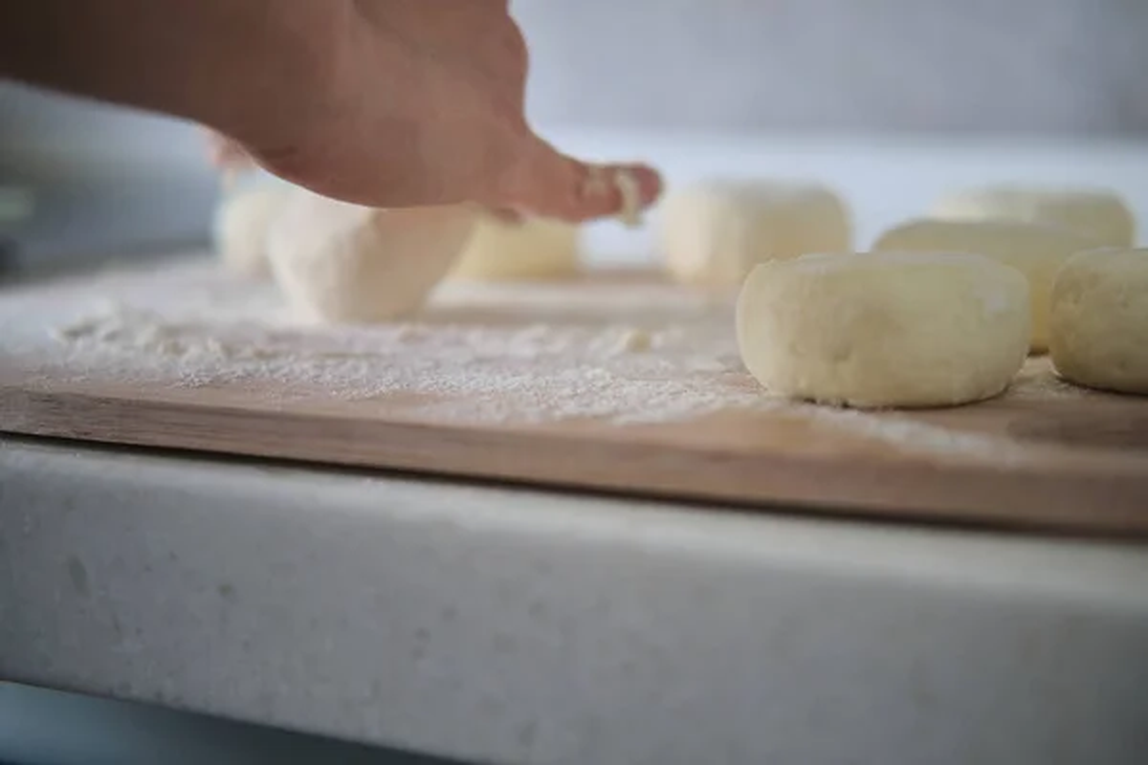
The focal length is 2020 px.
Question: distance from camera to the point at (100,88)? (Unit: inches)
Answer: 18.8 inches.

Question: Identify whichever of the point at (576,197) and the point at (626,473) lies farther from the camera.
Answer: The point at (576,197).

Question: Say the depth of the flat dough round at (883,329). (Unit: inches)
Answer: 20.3 inches.

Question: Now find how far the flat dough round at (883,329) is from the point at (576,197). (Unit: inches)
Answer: 6.2 inches.

